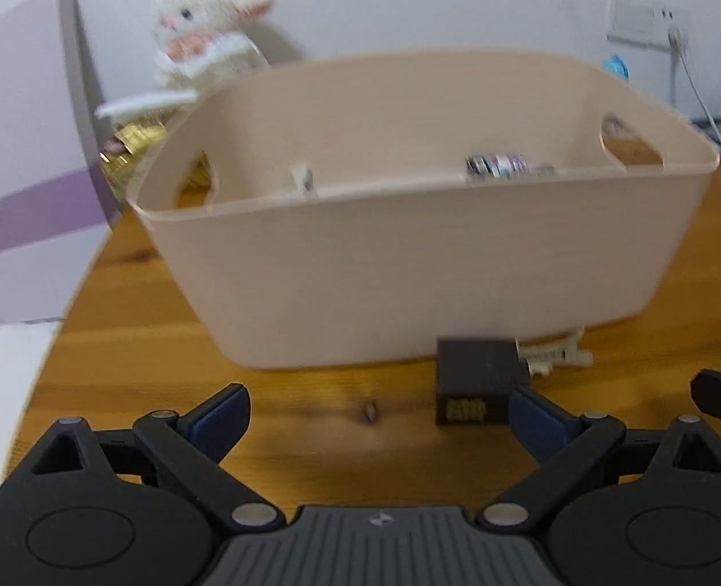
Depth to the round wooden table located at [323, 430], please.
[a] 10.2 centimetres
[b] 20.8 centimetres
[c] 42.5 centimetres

[b] 20.8 centimetres

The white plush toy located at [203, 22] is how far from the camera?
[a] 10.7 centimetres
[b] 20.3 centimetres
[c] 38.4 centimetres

[c] 38.4 centimetres

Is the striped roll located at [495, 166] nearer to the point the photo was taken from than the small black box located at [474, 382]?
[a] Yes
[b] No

[b] No

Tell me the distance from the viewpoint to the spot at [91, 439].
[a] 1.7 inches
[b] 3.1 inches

[b] 3.1 inches

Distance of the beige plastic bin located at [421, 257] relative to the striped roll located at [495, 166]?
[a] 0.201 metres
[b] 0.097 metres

[a] 0.201 metres

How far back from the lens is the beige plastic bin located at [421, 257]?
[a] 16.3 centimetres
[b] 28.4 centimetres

[a] 16.3 centimetres

